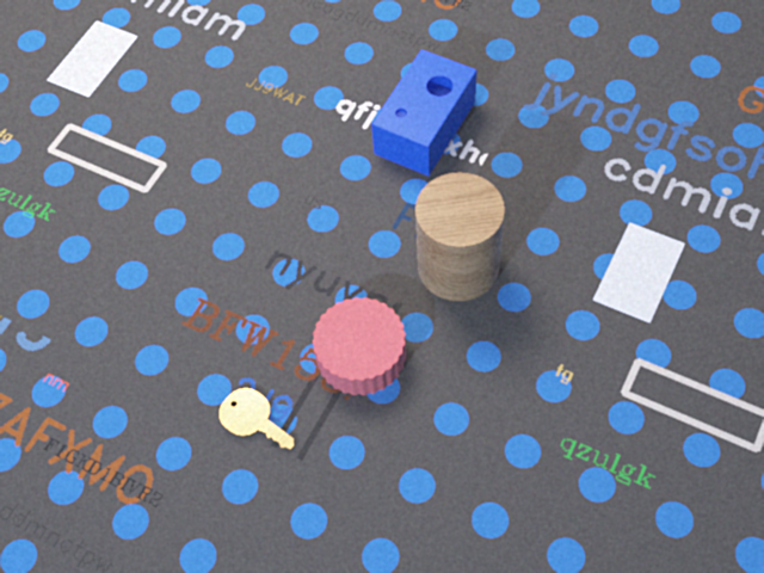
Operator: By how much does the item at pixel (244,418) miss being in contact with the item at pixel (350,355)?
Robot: 3 centimetres
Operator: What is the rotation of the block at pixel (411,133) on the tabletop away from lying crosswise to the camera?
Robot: 62°
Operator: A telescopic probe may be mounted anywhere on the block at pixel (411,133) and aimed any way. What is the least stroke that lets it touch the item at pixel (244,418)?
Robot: 17 centimetres
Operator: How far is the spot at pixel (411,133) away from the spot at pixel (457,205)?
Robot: 8 centimetres
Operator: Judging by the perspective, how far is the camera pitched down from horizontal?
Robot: 60°
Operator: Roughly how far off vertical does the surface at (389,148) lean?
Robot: 0°
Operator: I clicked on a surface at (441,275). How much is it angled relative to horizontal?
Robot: 90°
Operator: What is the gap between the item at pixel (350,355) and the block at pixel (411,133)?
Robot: 10 centimetres
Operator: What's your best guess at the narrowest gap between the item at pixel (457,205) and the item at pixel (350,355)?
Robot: 3 centimetres
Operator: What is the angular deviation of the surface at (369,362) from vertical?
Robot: 90°
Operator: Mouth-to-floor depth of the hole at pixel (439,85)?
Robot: 1 centimetre
